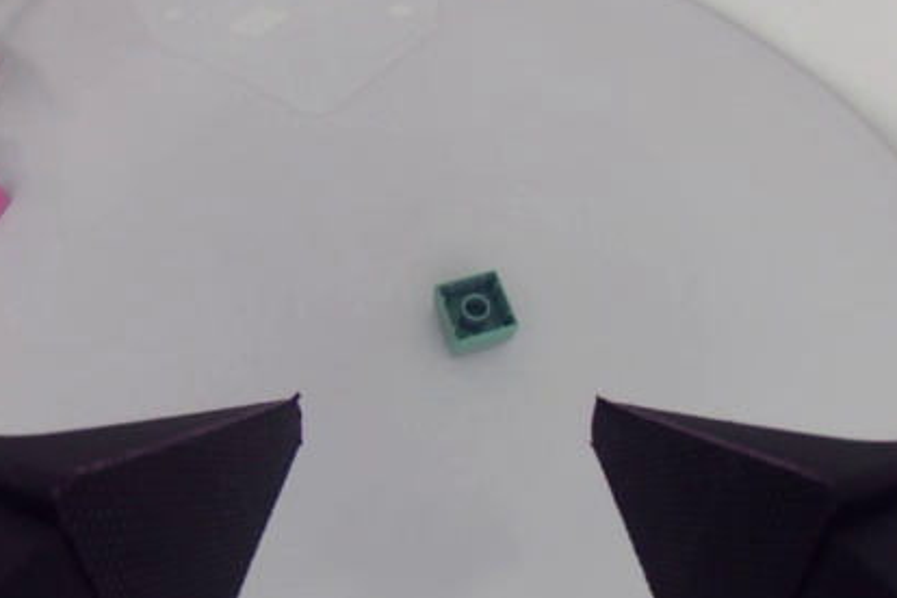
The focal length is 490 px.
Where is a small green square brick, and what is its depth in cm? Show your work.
Location: (479, 328)
Opposite edges: (463, 278), (487, 348)
Apparent span = sqrt((487 - 463)^2 + (348 - 278)^2) = 74 px
True span ≈ 3.6 cm
Depth = focal length * true span / apparent span = 490 * 3.6 / 74 = 23.8 cm
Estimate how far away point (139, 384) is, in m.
0.22
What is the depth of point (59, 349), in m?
0.23
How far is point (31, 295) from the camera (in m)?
0.24
